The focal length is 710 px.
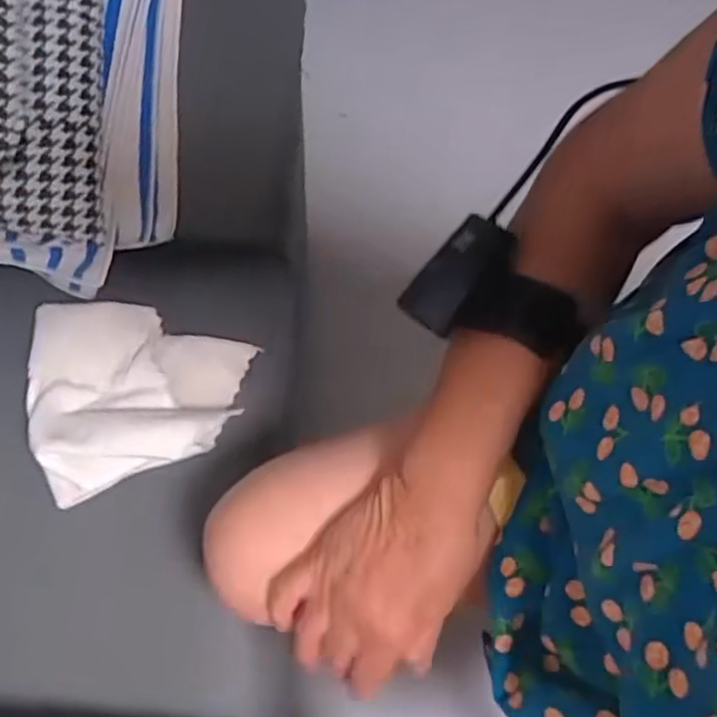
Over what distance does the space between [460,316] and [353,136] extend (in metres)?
0.621

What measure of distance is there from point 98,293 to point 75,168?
11.5 centimetres

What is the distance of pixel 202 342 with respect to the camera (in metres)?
0.581

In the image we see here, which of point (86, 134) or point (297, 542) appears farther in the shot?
point (86, 134)

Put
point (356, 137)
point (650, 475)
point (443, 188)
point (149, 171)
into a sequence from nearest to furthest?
point (650, 475), point (149, 171), point (356, 137), point (443, 188)

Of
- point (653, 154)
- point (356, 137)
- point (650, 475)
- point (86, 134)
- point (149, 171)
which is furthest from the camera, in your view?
point (356, 137)

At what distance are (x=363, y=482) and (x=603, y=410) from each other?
15.6 centimetres

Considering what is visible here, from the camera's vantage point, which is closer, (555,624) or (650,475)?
(650,475)

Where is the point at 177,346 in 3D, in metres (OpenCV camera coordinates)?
(-0.147, -0.009, 0.577)

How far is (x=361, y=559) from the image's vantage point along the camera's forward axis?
15.59 inches

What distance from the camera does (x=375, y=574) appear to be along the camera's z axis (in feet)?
1.288

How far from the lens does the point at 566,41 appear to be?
969 mm

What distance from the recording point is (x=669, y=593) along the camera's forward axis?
0.314 metres

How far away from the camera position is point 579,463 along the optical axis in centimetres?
35.6

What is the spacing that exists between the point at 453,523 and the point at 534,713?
115 millimetres

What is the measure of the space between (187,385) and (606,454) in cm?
34.6

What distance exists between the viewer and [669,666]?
311 mm

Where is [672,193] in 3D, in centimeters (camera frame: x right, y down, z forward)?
(16.6, -8.7, 38.6)

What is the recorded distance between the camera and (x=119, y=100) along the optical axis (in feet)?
1.889

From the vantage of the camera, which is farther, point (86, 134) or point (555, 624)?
point (86, 134)

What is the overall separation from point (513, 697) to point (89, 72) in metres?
0.506

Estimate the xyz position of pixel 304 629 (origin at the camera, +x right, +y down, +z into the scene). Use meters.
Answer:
(-0.032, 0.163, 0.426)

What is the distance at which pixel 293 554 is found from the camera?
0.444m
